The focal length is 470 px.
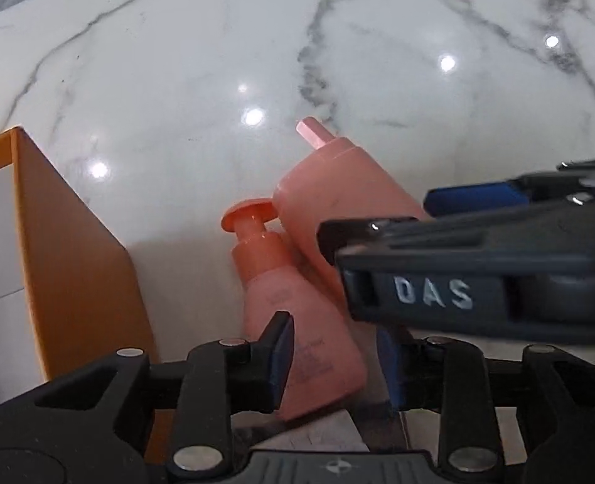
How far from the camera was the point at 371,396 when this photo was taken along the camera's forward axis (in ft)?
0.623

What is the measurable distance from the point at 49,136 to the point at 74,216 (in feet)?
0.468

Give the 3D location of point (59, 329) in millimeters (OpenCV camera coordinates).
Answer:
(-68, 26, 119)

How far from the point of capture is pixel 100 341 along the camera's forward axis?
0.480 feet

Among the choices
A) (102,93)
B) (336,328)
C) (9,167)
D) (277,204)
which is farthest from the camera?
(102,93)

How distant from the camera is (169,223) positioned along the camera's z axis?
24.6 cm

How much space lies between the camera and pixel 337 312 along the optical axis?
0.629 ft

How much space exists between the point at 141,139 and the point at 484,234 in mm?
227

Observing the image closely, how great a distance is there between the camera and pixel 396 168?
25.6 cm

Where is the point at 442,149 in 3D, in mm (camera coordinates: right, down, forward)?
(84, -54, 260)

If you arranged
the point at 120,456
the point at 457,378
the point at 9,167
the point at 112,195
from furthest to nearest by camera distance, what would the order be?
the point at 112,195
the point at 9,167
the point at 457,378
the point at 120,456

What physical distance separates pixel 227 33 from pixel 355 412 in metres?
0.252

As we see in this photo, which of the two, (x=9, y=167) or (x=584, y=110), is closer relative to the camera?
(x=9, y=167)

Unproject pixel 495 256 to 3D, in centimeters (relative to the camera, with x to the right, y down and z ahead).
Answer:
(3.6, 0.3, 8.0)

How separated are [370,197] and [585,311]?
129mm

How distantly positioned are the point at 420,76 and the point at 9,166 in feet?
0.796

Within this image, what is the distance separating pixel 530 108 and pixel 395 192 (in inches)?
5.91

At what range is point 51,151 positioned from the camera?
0.874 feet

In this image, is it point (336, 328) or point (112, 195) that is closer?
point (336, 328)

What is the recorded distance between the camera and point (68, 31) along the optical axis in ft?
1.008

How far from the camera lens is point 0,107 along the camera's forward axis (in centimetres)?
28.3

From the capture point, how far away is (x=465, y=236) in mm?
95

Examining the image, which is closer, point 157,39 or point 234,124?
point 234,124
